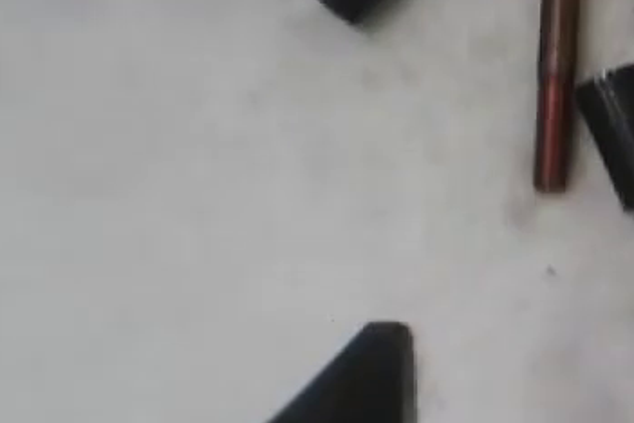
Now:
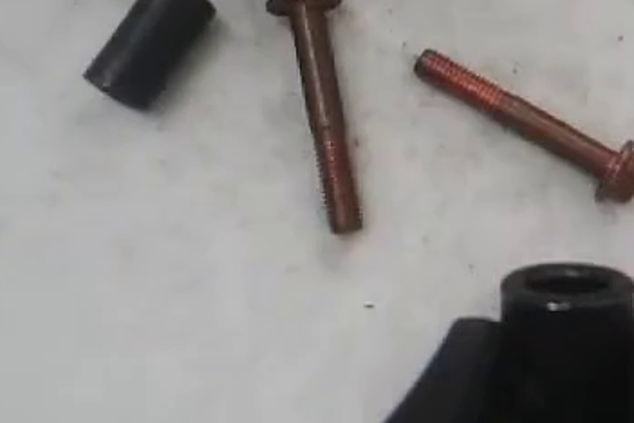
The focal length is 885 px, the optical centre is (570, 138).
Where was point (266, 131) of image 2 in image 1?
[475, 65]
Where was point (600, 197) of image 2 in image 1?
out of view
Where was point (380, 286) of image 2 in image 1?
[568, 254]
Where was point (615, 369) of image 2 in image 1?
moved
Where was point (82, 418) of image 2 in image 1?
[257, 331]
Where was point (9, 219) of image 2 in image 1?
[219, 119]
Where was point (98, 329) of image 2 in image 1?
[284, 245]
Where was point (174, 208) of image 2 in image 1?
[372, 133]
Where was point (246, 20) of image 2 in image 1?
out of view
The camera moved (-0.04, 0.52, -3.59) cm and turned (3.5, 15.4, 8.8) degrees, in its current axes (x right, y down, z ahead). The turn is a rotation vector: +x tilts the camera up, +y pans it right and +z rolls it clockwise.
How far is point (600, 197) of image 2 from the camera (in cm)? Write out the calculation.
In image 1: out of view, so can't triangulate
Depth by eye ≈ 26.5 cm
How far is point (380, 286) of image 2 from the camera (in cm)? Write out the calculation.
In image 1: (568, 254)
Lens distortion: small
Corrected for the turn = (568, 254) rotated by (-3.5, -15.4, -8.8) degrees = (347, 332)
Disparity in y = 332 - 286 = 46 px
Pixels from centre = 332 - 138 = 194 px
Depth = (focal length · move down - pixels from centre · move ahead) / disparity = (885 · 0.52 - 194 · (-3.59)) / 46 = (460.2 - (-696.46)) / 46 = 1156.66 / 46 = 25.1 cm
